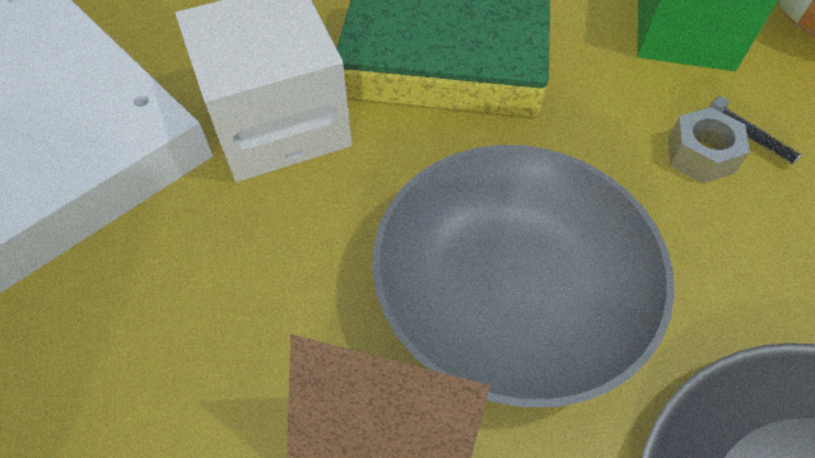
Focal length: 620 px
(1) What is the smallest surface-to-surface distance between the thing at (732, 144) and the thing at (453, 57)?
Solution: 0.07 meters
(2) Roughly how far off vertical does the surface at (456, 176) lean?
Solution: 37°
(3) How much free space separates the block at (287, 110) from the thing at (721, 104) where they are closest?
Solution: 0.19 meters
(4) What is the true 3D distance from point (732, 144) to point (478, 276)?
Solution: 0.15 meters
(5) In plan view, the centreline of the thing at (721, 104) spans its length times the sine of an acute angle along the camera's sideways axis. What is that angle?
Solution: 43°
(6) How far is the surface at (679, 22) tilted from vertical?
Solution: 0°
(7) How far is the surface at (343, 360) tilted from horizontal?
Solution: 63°
